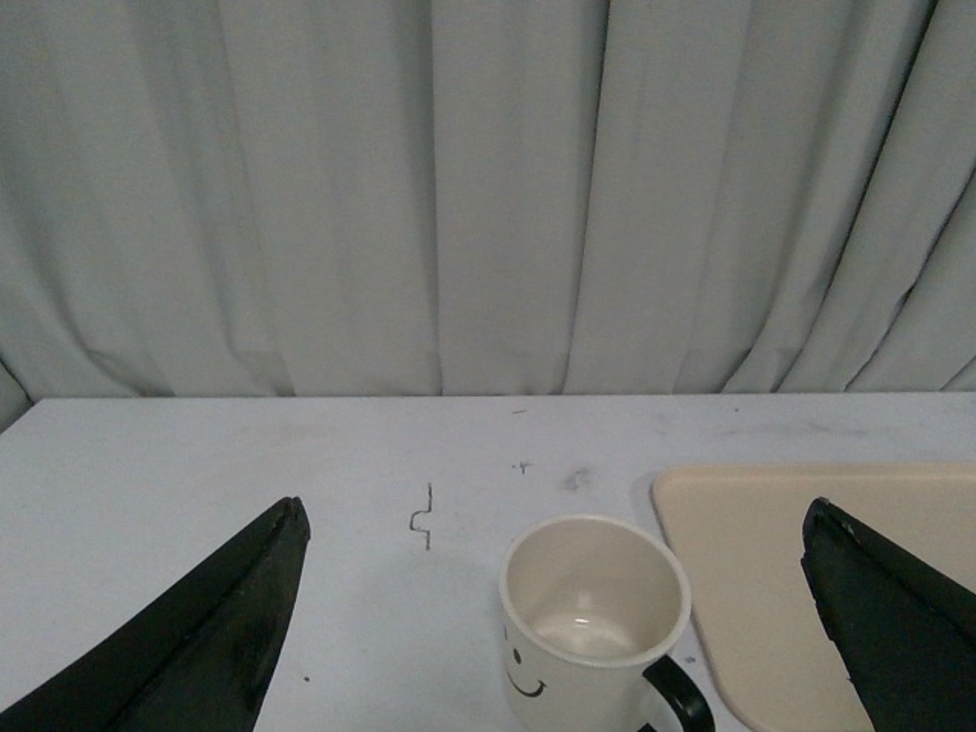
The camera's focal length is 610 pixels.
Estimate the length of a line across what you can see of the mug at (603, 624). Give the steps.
Physical span: about 8.6 cm
Edge pixels: (504, 629), (687, 621)
Span in the image = sqrt((687 - 504)^2 + (629 - 621)^2) = 183 px
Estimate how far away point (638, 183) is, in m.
0.461
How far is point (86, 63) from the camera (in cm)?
41.1
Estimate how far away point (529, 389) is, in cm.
58.9
